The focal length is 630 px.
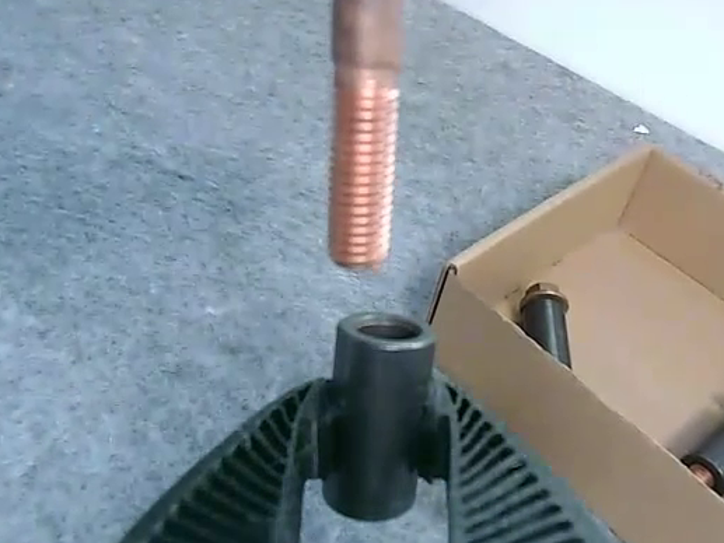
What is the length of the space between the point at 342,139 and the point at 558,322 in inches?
7.61

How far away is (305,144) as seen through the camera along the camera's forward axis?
0.349 m

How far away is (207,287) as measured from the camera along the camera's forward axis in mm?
267

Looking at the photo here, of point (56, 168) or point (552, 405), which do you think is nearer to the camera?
point (552, 405)

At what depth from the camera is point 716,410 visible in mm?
253

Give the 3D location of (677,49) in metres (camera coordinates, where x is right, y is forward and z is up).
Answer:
(0.210, 0.409, 0.148)

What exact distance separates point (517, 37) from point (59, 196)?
352 millimetres

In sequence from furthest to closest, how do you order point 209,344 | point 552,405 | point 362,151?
point 209,344 > point 552,405 > point 362,151

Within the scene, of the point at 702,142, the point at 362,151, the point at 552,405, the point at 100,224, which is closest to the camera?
the point at 362,151

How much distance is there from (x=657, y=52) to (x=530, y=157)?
0.135 metres

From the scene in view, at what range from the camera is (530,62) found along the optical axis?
0.465 metres

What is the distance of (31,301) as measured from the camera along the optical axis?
250 millimetres

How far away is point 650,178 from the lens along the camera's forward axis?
0.305 meters

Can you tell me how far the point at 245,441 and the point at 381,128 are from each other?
0.055m

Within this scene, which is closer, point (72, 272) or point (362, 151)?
point (362, 151)

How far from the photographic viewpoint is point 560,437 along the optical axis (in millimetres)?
212

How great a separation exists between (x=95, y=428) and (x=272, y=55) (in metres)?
0.276

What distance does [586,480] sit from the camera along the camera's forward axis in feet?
0.693

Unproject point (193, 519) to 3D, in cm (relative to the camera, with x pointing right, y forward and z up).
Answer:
(-2.3, 8.8, -3.4)

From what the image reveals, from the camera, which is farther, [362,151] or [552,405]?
[552,405]

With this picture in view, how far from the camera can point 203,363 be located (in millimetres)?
240

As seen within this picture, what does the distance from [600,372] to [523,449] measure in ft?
0.577

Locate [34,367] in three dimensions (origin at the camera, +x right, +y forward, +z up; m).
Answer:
(-0.114, 0.230, -0.033)
